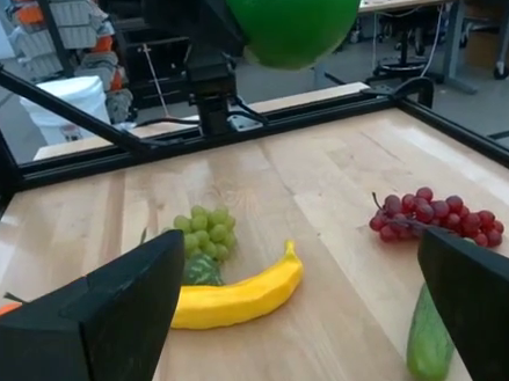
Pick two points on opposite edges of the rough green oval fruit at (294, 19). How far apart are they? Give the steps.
True size ≈ 6.2 cm
Opposite edges: (237, 19), (355, 19)
Size in pixels = 355 - 237 = 118 px
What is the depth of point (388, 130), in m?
0.669
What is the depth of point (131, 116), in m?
3.004
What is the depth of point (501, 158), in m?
0.536
